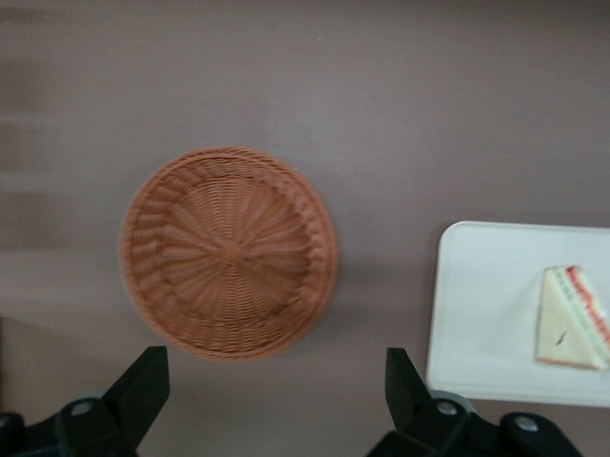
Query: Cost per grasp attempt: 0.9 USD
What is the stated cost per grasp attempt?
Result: The stated cost is 0.9 USD per grasp attempt.
Query: Straight-line distance, the sandwich at (572, 319) to the tray at (486, 314), in centimetres?
Result: 12.6 centimetres.
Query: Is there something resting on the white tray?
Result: Yes, there is.
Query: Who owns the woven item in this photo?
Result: The photo doesn't show who owns it, so I can't tell.
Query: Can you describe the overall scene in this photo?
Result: A round, woven, reddish-brown basket sits on a plain grayish-brown surface, with a white tray holding a triangular sandwich to its right. Two black gripper fingers reach in from the bottom edge.
